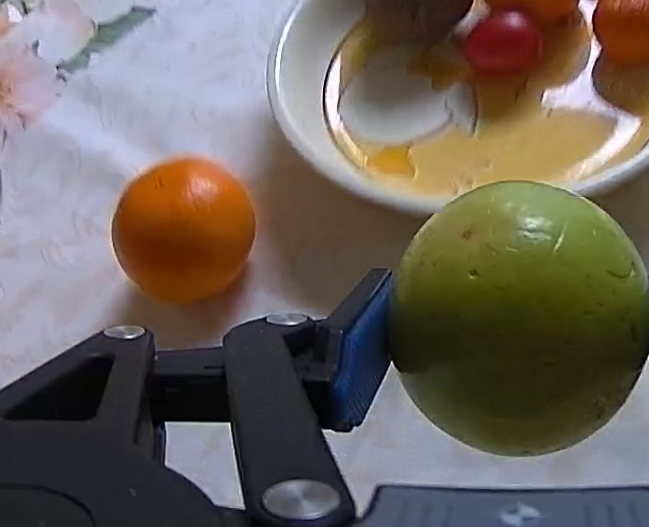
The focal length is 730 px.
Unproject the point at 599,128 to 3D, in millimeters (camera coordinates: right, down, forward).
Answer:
(113, -55, 288)

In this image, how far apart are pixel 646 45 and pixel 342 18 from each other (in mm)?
148

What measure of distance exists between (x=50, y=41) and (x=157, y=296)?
0.24 metres

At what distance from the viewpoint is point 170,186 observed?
0.28 m

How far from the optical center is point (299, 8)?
33.5 centimetres

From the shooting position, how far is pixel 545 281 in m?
0.11

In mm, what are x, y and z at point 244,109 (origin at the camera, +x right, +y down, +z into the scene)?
(-40, -73, 357)

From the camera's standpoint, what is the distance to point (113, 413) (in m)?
0.08

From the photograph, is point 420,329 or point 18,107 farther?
point 18,107

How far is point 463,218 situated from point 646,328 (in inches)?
1.35

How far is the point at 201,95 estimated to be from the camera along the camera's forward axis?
372mm

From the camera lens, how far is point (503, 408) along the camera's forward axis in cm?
11.4

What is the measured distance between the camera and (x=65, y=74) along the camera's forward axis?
0.42m

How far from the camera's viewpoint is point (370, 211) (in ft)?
0.99

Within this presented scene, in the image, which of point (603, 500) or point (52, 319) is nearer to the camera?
point (603, 500)

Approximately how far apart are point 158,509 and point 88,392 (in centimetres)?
3.1

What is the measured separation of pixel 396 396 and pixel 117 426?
0.19 metres

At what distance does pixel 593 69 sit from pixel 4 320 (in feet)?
0.96

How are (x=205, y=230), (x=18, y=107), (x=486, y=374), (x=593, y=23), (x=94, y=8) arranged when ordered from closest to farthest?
1. (x=486, y=374)
2. (x=205, y=230)
3. (x=593, y=23)
4. (x=18, y=107)
5. (x=94, y=8)

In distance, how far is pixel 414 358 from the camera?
0.12m

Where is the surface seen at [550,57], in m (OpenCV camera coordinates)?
(0.101, -0.093, 0.316)

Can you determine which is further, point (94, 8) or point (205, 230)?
point (94, 8)

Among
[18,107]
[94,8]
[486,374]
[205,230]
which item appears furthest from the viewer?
[94,8]
